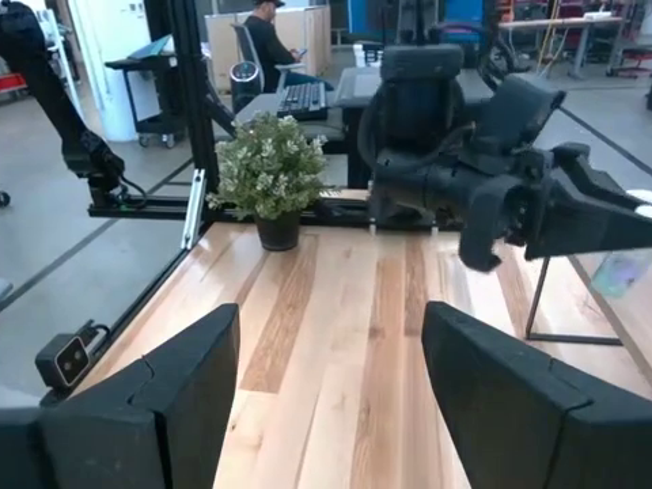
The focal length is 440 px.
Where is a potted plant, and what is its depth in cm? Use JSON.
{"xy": [269, 160], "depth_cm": 63.7}
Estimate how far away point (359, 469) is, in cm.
39.5
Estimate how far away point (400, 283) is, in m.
0.650
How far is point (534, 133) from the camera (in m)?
0.309
